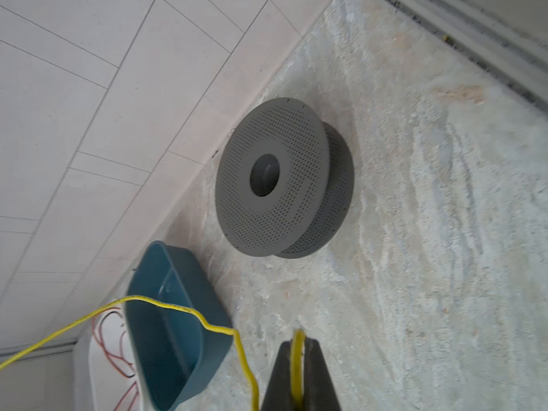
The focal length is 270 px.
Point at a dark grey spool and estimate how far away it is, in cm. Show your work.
Pixel: (284, 179)
Opposite edges: (279, 255), (290, 98)
Apparent size = √((290 - 279)² + (255 - 98)²) = 157 px
Physical size ≈ 18.9 cm
Depth = focal length × physical size / apparent size = 270 × 18.9 / 157 = 32.5 cm
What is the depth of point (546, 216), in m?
0.238
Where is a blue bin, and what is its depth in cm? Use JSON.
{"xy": [179, 351], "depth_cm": 49.3}
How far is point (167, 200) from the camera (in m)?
0.615
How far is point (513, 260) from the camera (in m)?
0.246
